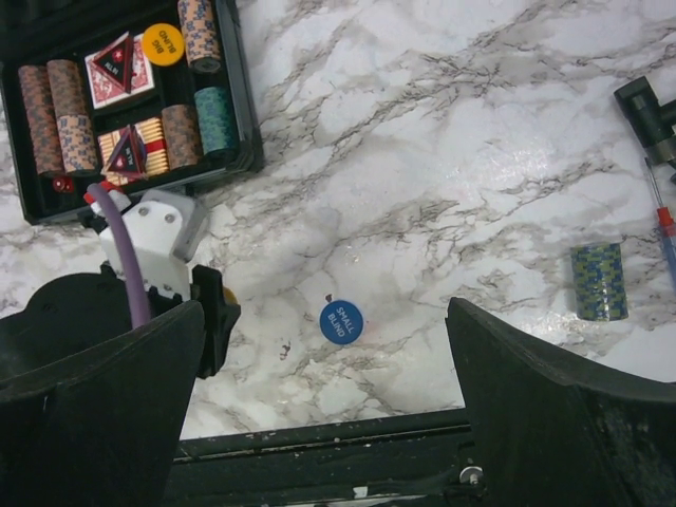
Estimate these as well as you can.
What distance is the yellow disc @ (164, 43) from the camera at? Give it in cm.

about 47.7 cm

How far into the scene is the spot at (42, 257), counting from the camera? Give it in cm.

about 57.5 cm

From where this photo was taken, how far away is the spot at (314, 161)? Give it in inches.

about 18.0 in

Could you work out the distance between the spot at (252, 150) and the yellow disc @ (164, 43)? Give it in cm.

about 17.9 cm

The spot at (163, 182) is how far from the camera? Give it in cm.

about 45.7 cm

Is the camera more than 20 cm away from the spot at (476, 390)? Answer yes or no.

no

